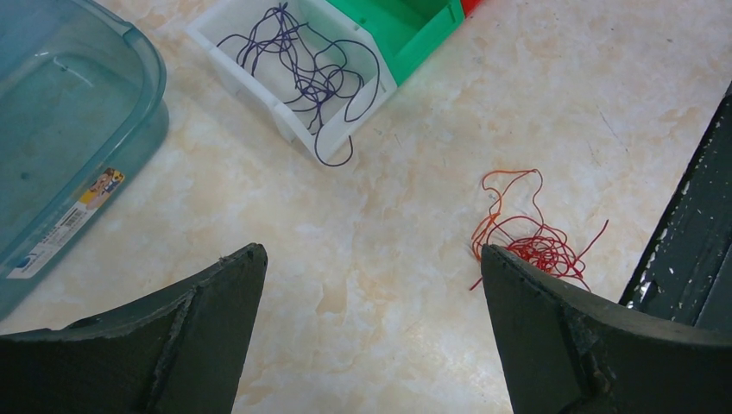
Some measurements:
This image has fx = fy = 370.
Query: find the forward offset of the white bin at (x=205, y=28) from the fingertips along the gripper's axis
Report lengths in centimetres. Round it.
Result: 29 centimetres
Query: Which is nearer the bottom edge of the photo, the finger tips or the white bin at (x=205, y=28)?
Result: the finger tips
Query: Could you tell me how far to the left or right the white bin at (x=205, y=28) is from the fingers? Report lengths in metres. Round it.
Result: left: 0.17 metres
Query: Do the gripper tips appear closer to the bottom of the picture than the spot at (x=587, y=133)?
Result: yes
